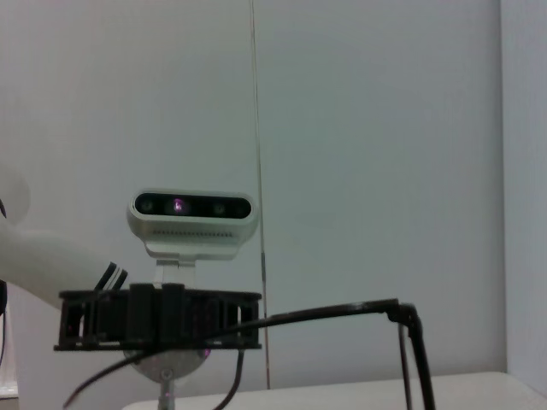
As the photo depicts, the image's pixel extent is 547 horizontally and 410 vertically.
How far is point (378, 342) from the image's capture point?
0.858 m

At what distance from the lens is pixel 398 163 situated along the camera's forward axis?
844 mm

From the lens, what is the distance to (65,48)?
2.515 feet

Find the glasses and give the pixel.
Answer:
(338, 313)

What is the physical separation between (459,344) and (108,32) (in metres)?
0.747

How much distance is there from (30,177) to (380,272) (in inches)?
22.17

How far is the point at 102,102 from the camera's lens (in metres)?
0.780

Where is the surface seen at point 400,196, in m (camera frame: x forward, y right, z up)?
(0.849, 0.198, 0.016)

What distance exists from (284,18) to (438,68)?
0.854ft

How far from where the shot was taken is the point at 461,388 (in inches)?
31.20

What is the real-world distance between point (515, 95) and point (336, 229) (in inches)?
13.37

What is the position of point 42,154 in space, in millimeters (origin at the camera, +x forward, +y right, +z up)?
(775, -352, 78)

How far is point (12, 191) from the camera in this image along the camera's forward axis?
771mm

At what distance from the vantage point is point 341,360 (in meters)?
0.849

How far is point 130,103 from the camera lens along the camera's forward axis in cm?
78.5
